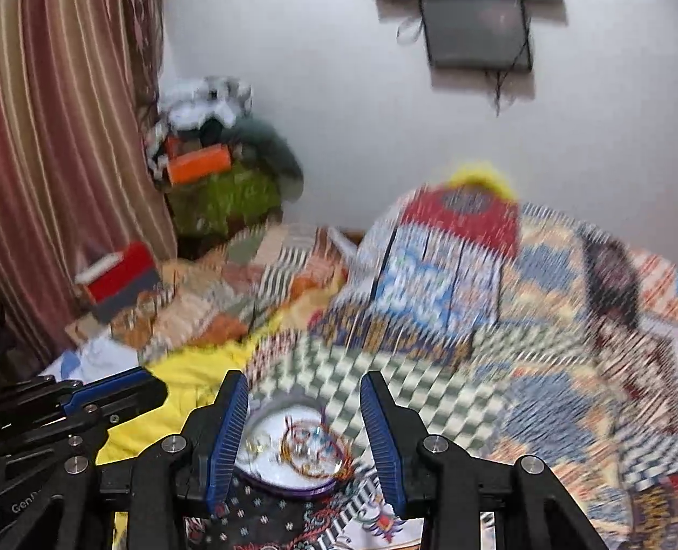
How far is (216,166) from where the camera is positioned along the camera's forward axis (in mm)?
1307

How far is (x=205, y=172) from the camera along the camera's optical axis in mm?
1302

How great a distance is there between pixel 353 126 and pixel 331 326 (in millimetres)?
1139

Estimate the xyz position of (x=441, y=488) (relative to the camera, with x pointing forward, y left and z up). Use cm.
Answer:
(6.1, -2.4, -4.6)

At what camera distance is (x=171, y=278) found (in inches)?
34.22

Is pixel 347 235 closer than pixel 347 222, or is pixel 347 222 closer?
pixel 347 235

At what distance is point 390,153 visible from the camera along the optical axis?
54.20 inches

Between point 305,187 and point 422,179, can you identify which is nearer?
point 422,179

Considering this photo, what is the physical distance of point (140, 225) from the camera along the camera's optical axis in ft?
4.902

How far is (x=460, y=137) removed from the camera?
1.195 m

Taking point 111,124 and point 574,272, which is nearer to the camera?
point 574,272

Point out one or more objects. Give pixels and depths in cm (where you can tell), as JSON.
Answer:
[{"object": "patchwork quilt", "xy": [446, 277], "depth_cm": 54.8}, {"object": "jewelry tray", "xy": [278, 487], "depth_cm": 22.0}, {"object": "red beaded bracelet", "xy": [316, 449]}]

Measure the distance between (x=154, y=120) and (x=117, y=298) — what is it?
1.244 metres

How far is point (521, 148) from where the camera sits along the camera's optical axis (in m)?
1.090

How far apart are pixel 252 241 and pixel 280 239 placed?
107mm

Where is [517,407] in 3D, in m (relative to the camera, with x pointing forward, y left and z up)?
(0.253, -0.165, -0.114)

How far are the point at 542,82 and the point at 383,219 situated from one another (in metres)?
0.930

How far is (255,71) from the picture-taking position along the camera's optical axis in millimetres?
1423
